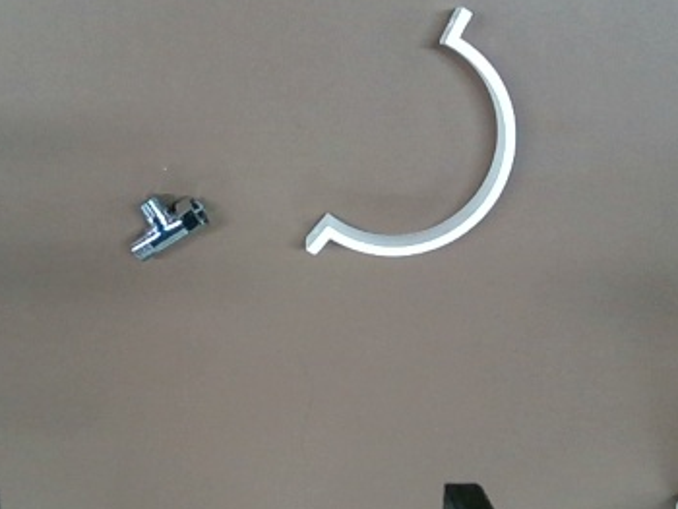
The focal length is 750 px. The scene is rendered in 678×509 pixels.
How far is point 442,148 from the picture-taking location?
0.532 meters

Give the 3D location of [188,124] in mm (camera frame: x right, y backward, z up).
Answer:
(-106, -518, 91)

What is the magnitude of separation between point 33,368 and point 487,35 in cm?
41.6

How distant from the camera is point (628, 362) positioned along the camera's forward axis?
593mm

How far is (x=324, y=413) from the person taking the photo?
1.947ft

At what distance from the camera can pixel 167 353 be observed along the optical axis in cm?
57.1

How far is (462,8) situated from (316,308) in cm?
23.5

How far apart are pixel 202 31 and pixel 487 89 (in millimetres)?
199

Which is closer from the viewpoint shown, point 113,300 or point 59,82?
point 59,82

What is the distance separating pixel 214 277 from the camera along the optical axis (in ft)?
1.816

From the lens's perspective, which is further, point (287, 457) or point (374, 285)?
point (287, 457)

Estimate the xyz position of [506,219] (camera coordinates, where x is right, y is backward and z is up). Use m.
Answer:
(0.119, -0.552, 0.026)

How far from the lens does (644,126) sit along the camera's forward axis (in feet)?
1.756

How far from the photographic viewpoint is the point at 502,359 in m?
0.586

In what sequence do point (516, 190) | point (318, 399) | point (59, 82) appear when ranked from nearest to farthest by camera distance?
1. point (59, 82)
2. point (516, 190)
3. point (318, 399)

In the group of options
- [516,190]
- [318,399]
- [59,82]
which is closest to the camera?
[59,82]

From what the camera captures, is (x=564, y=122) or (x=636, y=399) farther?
(x=636, y=399)

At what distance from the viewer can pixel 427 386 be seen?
0.590 m

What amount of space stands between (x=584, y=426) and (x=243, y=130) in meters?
0.350

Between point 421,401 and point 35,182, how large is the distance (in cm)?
33.4

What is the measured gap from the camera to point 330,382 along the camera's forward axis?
585mm

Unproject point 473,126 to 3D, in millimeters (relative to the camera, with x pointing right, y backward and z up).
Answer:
(92, -528, 89)

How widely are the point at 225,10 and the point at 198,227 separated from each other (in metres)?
0.151
